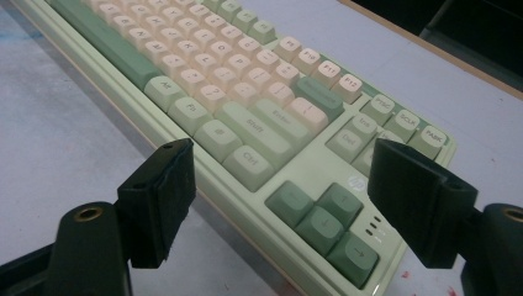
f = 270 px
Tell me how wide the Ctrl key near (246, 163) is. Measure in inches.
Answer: 0.9 inches
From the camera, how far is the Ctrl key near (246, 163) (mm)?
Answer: 137 millimeters
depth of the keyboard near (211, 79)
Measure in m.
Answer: 0.177 meters
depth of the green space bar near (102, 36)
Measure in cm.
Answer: 17.7 centimeters
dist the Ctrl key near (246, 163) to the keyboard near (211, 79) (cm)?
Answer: 7.1 centimeters
